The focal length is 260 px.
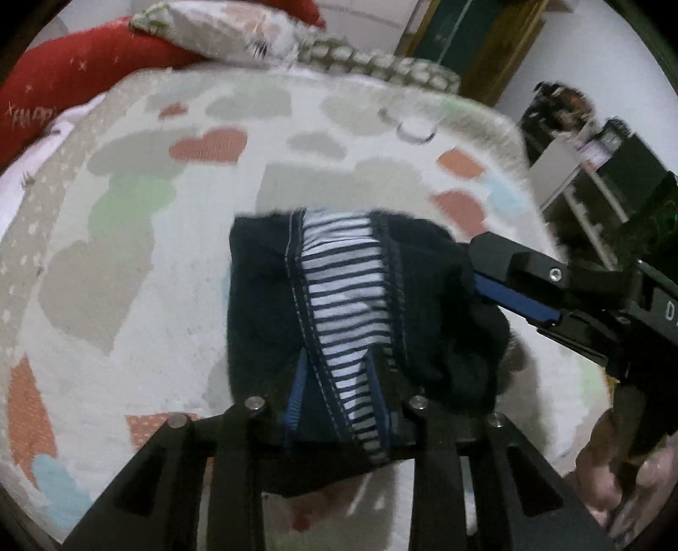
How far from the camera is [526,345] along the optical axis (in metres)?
0.206

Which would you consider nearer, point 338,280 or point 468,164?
point 338,280

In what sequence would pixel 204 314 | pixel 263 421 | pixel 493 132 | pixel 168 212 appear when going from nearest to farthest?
pixel 263 421
pixel 204 314
pixel 168 212
pixel 493 132

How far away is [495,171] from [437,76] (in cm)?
34.4

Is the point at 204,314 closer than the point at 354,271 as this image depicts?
No

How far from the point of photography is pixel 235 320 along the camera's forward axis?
0.125 meters

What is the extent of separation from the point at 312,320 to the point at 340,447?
0.196 ft

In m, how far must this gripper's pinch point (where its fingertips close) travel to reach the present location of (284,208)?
0.128

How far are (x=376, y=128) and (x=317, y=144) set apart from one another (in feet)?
0.394

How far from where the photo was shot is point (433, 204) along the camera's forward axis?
0.873ft

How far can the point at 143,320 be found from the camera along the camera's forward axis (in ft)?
0.435

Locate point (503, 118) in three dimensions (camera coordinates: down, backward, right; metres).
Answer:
(-0.355, -0.385, 0.354)

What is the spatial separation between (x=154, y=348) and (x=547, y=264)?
0.204 m

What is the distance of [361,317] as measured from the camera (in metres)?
0.117

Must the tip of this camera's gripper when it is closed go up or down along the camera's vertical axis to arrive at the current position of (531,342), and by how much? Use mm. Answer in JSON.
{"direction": "down", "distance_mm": 26}

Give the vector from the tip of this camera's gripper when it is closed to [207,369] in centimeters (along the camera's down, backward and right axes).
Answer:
(1.4, -0.1, -7.4)

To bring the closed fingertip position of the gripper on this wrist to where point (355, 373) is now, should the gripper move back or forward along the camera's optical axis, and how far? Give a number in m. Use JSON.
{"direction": "back", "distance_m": 0.019}

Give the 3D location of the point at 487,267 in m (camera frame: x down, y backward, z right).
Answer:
(-0.007, -0.097, 0.064)

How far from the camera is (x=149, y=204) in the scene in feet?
0.572

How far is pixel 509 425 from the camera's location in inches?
2.37

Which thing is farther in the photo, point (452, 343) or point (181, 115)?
point (181, 115)

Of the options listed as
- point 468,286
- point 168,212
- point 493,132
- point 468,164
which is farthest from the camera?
point 493,132

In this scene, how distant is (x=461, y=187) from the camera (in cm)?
30.4

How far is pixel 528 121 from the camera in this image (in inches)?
51.87

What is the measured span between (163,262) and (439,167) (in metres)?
0.345

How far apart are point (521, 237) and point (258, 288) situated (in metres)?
0.349

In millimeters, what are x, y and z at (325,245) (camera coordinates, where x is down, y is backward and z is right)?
(-19, -124, -6)
